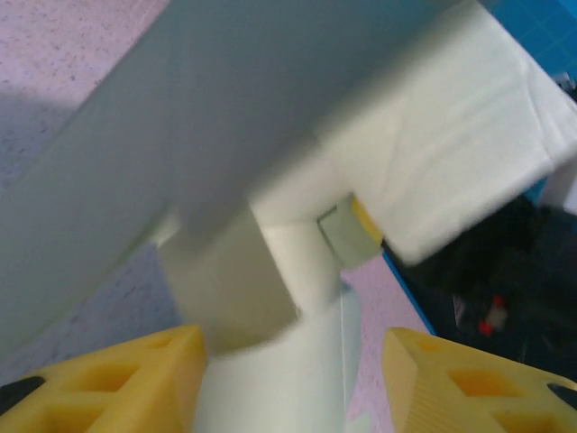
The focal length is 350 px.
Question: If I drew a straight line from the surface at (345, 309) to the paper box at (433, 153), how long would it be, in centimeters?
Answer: 18.8 cm

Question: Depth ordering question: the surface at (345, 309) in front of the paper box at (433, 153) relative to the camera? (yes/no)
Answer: no

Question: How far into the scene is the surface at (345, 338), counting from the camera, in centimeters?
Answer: 23.7 cm

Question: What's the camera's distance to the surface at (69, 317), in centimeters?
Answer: 17.7 cm

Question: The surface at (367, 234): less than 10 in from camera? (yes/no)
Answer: yes

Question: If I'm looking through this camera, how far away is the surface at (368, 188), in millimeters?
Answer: 72 mm

